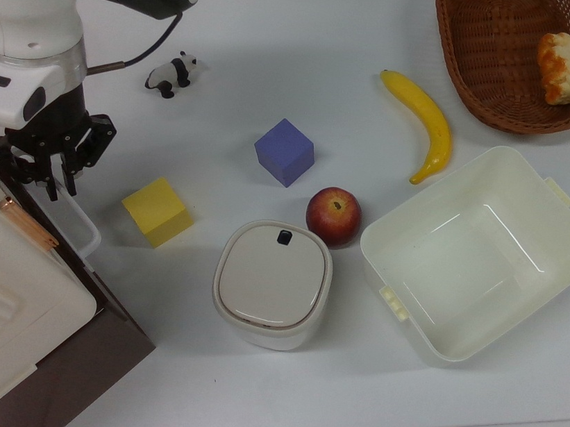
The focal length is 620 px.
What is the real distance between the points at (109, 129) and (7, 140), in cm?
10.1
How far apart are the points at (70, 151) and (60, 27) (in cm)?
17.7
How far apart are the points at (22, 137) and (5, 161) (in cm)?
3.4
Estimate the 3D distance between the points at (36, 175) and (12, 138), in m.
0.067
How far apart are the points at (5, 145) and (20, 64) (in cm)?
13.4
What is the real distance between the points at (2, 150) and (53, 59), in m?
0.152
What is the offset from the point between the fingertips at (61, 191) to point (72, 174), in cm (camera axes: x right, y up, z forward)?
2.5, 2.0, -2.7
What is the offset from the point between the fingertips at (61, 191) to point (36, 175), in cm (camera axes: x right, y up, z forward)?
-0.6, 1.9, -4.8
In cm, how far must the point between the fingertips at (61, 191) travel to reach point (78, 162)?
5.5
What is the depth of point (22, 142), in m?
0.638
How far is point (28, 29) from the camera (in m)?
0.520
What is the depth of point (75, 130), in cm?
66.4
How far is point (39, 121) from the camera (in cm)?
60.1
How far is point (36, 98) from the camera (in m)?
0.546
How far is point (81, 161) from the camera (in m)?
0.708
